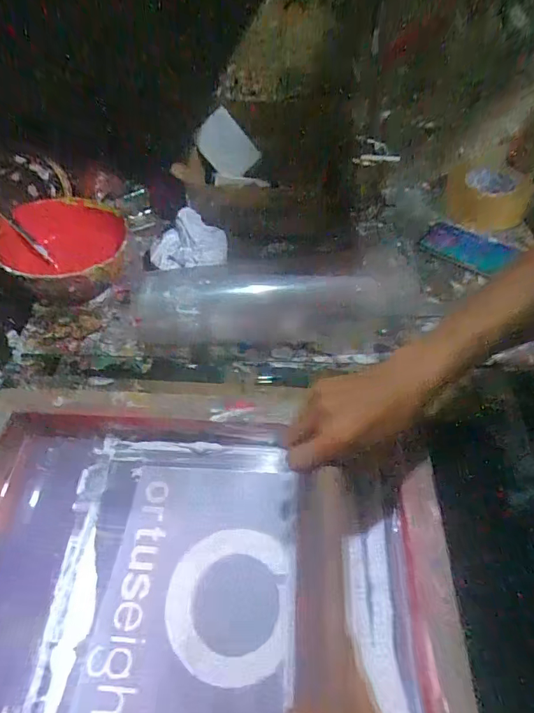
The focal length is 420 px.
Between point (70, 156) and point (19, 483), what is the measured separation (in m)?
0.470

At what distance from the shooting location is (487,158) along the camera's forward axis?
0.692 metres

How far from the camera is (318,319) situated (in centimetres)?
54.5

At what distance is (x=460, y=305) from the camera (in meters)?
0.563

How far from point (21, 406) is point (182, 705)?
0.315 meters

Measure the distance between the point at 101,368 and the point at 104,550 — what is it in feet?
0.730

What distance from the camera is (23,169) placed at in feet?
2.089

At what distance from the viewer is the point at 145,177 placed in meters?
0.645

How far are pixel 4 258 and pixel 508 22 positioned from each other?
2.404ft

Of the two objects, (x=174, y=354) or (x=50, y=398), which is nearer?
(x=50, y=398)

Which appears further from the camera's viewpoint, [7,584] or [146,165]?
[146,165]

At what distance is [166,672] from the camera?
336mm

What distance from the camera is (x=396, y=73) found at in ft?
1.579

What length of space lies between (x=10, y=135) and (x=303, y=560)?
675mm

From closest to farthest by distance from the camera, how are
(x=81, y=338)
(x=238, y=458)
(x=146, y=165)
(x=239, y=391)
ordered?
1. (x=238, y=458)
2. (x=239, y=391)
3. (x=81, y=338)
4. (x=146, y=165)

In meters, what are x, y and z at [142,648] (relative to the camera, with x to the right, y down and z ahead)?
(-0.104, 0.243, 0.346)

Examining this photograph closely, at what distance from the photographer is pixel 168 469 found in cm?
43.9

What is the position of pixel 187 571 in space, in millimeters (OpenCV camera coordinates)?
(-74, 197, 383)

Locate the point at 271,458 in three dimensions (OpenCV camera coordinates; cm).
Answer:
(0.5, 10.8, 44.3)

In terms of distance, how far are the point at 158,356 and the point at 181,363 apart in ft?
0.099

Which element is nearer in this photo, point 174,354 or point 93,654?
point 93,654

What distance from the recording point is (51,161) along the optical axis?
62.8 centimetres

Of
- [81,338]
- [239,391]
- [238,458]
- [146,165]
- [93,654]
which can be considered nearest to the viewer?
[93,654]
